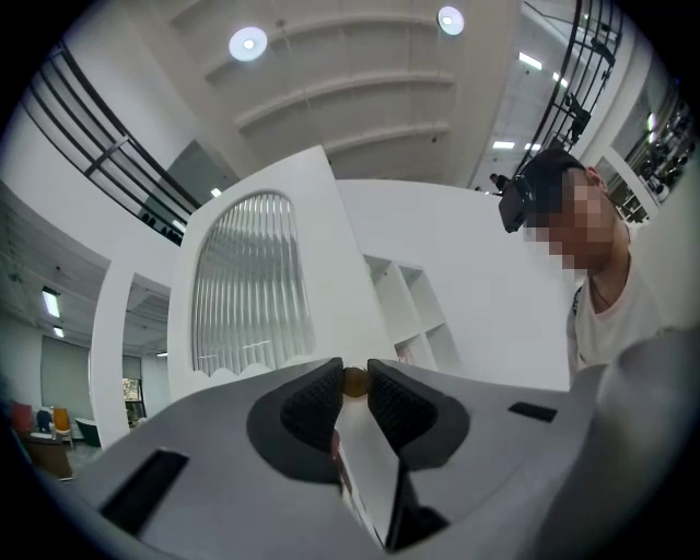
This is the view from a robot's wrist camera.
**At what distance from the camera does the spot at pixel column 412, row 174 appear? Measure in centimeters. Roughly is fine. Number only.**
476

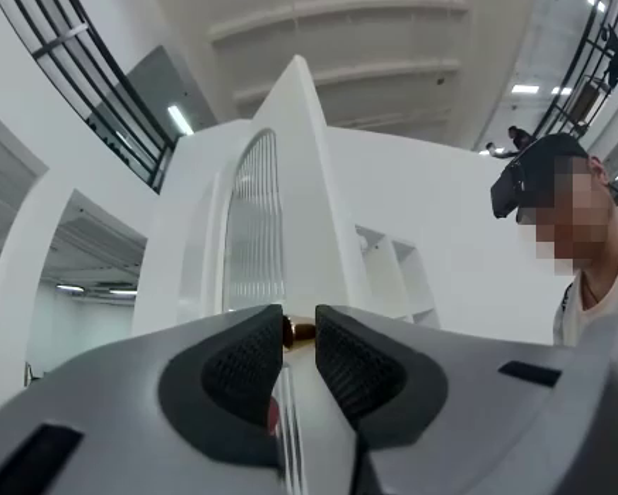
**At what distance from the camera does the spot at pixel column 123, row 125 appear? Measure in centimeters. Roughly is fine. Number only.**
144

